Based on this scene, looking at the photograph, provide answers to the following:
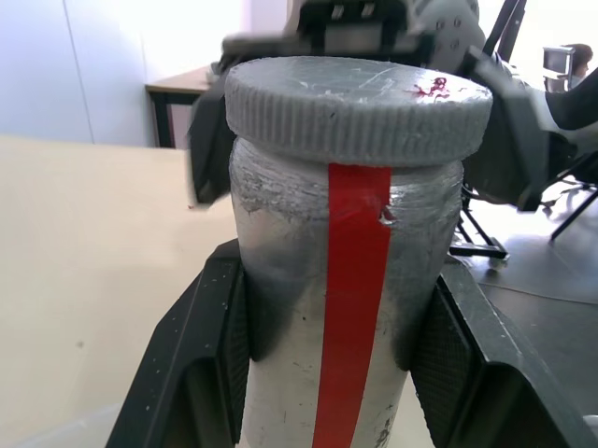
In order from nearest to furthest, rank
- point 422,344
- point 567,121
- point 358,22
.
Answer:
point 422,344 → point 358,22 → point 567,121

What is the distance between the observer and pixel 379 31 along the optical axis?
0.435ft

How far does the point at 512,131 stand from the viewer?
9.4 centimetres

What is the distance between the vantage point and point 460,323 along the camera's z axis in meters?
0.063

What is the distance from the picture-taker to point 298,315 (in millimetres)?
67

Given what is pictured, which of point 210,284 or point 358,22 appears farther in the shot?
point 358,22

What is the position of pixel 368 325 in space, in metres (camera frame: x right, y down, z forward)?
(0.013, 0.018, 0.066)

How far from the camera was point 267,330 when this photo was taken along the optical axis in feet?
0.244

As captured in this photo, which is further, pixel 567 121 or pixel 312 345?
pixel 567 121

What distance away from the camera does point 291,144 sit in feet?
0.186

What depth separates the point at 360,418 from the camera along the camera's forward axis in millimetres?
81

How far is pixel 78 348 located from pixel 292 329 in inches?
10.30

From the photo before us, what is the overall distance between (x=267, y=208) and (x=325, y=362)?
1.27 inches

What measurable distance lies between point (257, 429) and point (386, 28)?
13.6 centimetres

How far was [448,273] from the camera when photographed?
0.239ft

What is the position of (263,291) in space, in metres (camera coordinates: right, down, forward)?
(-0.007, 0.012, 0.070)

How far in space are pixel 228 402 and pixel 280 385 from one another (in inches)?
0.69

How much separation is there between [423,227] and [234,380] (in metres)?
0.043

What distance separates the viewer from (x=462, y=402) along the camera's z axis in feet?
0.199

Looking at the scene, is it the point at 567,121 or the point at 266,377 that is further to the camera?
the point at 567,121

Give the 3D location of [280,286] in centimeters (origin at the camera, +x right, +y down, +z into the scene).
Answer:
(-0.3, 1.1, 6.6)

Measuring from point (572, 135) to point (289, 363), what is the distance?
28.8 cm

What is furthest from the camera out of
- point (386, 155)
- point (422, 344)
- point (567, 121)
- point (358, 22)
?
point (567, 121)
